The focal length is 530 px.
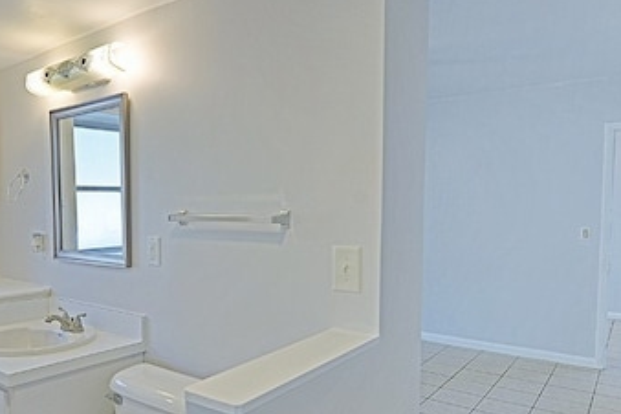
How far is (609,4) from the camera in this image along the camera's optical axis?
9.94ft

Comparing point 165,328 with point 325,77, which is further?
point 165,328

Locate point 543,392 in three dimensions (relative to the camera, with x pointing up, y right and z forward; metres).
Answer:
(-1.32, 1.59, 4.03)

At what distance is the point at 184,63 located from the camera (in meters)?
1.97

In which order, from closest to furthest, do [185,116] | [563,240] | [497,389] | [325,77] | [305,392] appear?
1. [305,392]
2. [325,77]
3. [185,116]
4. [497,389]
5. [563,240]

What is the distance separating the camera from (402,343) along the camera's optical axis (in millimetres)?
1692

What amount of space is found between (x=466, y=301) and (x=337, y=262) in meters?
3.90

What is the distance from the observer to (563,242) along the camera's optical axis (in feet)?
15.7

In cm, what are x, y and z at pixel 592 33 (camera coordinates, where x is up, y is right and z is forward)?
(101, 161, 352)

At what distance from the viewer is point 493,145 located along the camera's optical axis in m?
5.07

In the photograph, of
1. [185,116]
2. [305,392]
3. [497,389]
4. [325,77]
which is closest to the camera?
[305,392]

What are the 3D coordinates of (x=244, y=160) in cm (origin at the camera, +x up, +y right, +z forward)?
(16, -24, 183)

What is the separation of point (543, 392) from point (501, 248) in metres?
1.39

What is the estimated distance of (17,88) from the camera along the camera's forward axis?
8.75ft

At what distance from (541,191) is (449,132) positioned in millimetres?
941

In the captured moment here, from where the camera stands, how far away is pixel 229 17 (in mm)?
1846

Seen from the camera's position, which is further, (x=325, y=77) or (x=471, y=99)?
(x=471, y=99)

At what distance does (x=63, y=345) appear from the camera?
197cm

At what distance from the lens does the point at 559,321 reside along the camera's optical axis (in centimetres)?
479

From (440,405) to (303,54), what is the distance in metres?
2.82

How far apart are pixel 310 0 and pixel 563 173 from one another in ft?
12.3

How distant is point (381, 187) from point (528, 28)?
2.29 meters
